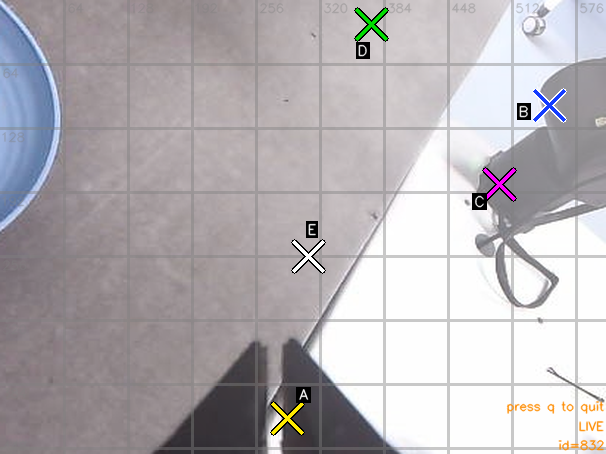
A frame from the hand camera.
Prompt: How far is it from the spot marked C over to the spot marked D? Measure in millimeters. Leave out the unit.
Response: 179

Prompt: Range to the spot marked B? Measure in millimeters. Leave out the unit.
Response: 481

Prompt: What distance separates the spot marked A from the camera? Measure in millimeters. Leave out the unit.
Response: 106

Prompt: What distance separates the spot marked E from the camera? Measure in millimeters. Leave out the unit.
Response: 441

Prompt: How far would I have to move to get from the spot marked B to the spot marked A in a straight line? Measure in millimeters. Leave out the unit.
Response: 431

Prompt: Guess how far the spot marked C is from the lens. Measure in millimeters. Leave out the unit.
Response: 551

